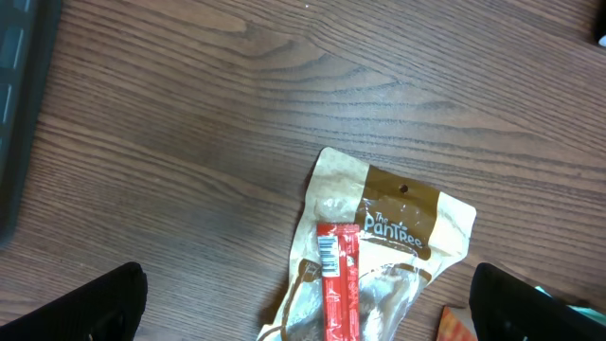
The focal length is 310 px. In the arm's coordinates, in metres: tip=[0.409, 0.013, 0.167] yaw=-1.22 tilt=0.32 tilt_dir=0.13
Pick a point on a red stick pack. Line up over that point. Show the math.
Red stick pack: at (337, 235)
Going straight down, the gripper lands at: (288, 183)
Gap right in the image ≈ 0.039 m
Gap up in the image ≈ -0.037 m
Image right, in the arm's axes = (cos(yaw), sin(yaw)) = (cos(-1.22), sin(-1.22)) = (0.344, -0.939)
Image up, in the arm's axes = (-sin(yaw), cos(yaw)) = (0.939, 0.344)
Move = gap right · image right + gap up · image up = 0.039 · (0.344, -0.939) + (-0.037) · (0.939, 0.344) = (-0.021, -0.049) m
Goal = tip + move = (0.409, 0.013) + (-0.021, -0.049) = (0.388, -0.036) m
Distance to move = √((-0.021)² + (-0.049)²) = 0.053 m
Lined up before the move (within 0.02 m)? 0.053 ≥ 0.02, so no
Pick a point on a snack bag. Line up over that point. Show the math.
Snack bag: at (413, 221)
Going straight down, the gripper lands at: (288, 183)
Gap right in the image ≈ 0.105 m
Gap up in the image ≈ -0.029 m
Image right, in the arm's axes = (cos(yaw), sin(yaw)) = (cos(-1.22), sin(-1.22)) = (0.344, -0.939)
Image up, in the arm's axes = (-sin(yaw), cos(yaw)) = (0.939, 0.344)
Move = gap right · image right + gap up · image up = 0.105 · (0.344, -0.939) + (-0.029) · (0.939, 0.344) = (0.009, -0.109) m
Goal = tip + move = (0.409, 0.013) + (0.009, -0.109) = (0.418, -0.096) m
Distance to move = √(0.009² + (-0.109)²) = 0.109 m
Lined up before the move (within 0.02 m)? 0.109 ≥ 0.02, so no
